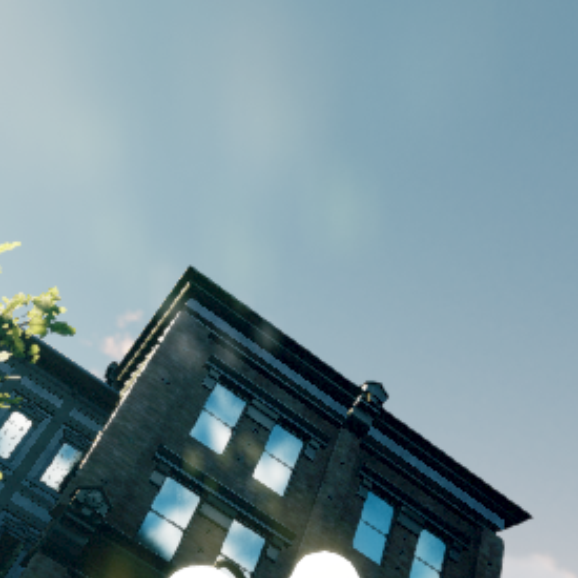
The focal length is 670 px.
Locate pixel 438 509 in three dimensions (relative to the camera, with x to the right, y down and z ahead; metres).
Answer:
(4.04, 6.17, 18.08)

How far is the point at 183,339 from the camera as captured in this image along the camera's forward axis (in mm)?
16210

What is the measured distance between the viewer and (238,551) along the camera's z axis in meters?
14.1

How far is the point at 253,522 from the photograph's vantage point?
47.3 ft

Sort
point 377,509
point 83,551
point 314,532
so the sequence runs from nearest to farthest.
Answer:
point 83,551 < point 314,532 < point 377,509

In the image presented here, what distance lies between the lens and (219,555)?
13.8 m

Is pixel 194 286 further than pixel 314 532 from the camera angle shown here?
Yes

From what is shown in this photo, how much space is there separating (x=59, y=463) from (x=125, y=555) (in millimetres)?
5887

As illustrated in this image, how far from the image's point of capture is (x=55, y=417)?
17669mm

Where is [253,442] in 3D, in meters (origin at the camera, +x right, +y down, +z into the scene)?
(-0.90, 3.82, 15.87)

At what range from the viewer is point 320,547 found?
15.0 metres

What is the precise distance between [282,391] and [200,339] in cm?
260

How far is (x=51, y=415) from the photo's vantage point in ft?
58.4

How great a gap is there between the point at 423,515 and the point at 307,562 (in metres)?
16.5

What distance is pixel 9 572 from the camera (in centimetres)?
1479

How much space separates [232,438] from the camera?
15689 millimetres

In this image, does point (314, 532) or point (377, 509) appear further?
point (377, 509)

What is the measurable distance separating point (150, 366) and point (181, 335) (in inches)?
53.4

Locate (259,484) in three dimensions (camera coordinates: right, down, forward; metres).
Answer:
(-0.72, 4.69, 15.26)

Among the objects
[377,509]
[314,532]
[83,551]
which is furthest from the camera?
[377,509]

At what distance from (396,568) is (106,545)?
7.70m

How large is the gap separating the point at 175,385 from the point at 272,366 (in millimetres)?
3003
